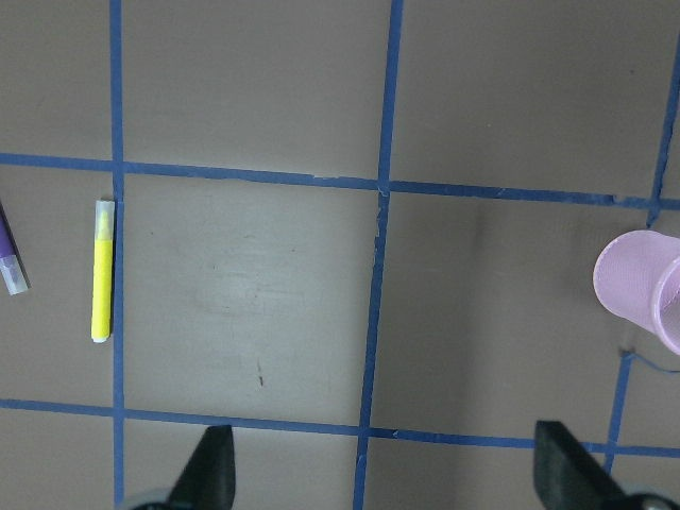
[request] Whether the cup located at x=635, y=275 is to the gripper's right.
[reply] Yes.
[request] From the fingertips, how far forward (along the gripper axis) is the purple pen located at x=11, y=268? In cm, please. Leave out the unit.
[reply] 29.7
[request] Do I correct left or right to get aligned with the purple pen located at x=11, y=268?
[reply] left
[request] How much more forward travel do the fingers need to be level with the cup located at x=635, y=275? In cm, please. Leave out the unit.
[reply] 22.7
